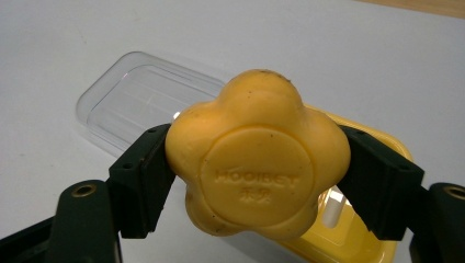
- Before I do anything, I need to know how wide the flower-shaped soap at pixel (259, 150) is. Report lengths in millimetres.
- around 52 millimetres
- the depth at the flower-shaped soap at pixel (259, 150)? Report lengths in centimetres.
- around 7 centimetres
